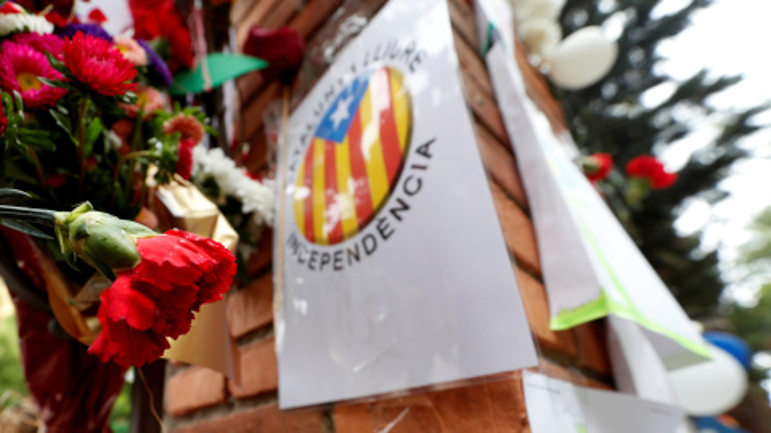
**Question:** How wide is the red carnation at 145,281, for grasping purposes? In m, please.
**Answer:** Something like 0.062 metres.

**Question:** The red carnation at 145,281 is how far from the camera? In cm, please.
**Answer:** Depth: 22.3 centimetres.

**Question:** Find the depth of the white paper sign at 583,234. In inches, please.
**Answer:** I'd say 15.6 inches.

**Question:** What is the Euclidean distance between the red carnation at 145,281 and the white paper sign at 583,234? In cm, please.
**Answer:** ~29.9 centimetres

